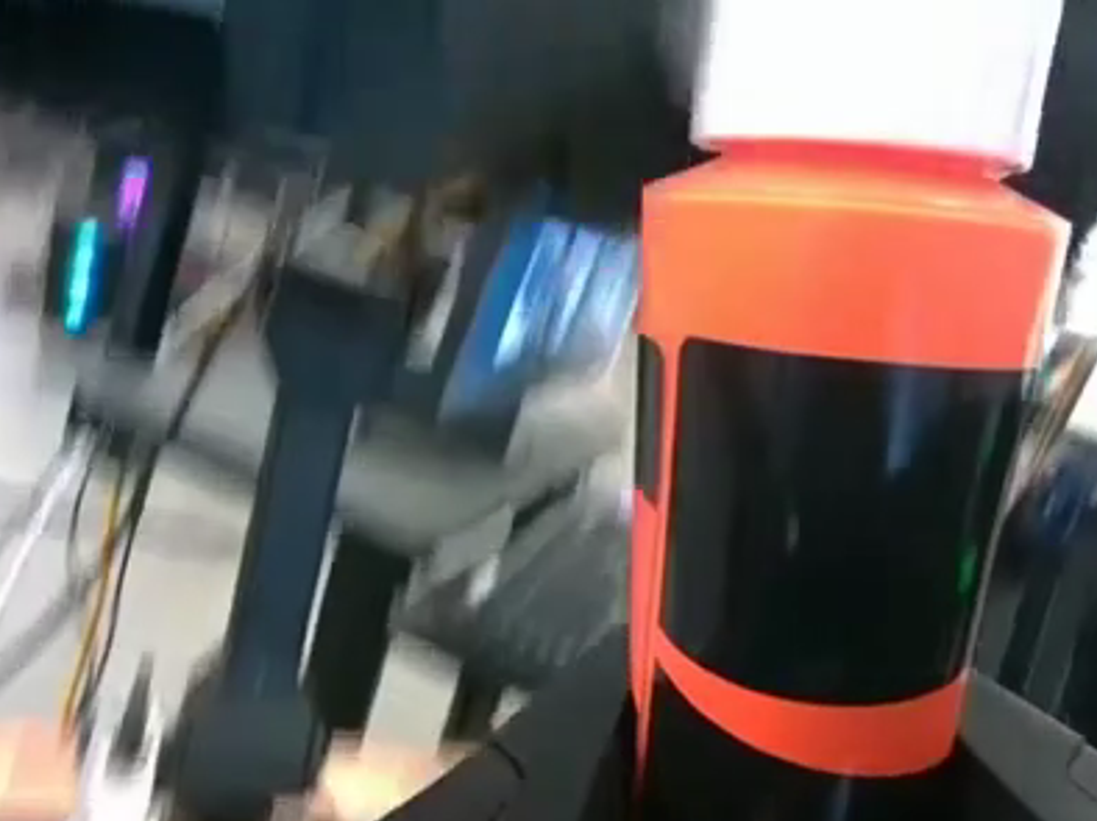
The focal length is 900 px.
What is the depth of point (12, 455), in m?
2.633
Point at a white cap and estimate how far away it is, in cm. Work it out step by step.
Location: (917, 73)
Edges: (706, 58), (1044, 85)
Size in the image = √((1044 − 706)² + (85 − 58)²) = 339 px
Real size ≈ 2.4 cm
Depth = focal length × real size / size in the image = 900 × 2.4 / 339 = 6.4 cm
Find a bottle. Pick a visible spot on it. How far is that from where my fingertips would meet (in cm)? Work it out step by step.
Where the fingertips would meet: at (757, 667), depth ≈ 11.0 cm
Bottle: at (847, 254), depth ≈ 6.0 cm
Forward = object depth − fingertip depth = 6.0 − 11.0 = -5.0 cm
Right of the fingertips ≈ 0.2 cm
Down from the fingertips ≈ -3.6 cm
Straight-line distance = √(forward² + right² + down²) = √((-5.0)² + 0.2² + (-3.6)²) = 6.2 cm
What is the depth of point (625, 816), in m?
0.082
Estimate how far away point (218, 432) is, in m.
0.888
